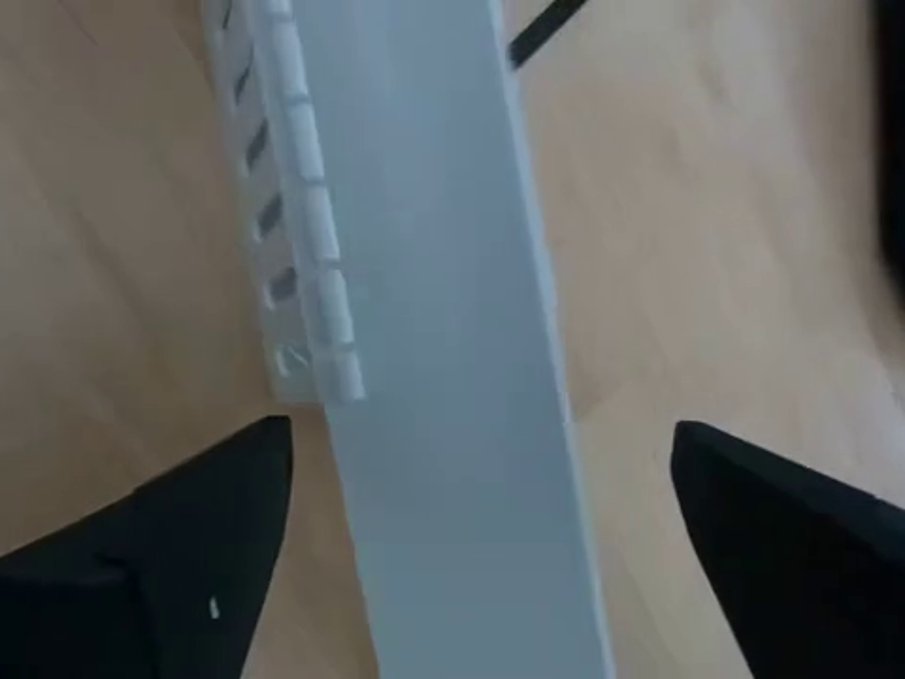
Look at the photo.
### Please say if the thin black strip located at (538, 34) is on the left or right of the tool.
right

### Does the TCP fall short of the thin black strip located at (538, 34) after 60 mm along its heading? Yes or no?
Yes.

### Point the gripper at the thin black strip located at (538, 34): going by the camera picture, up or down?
up

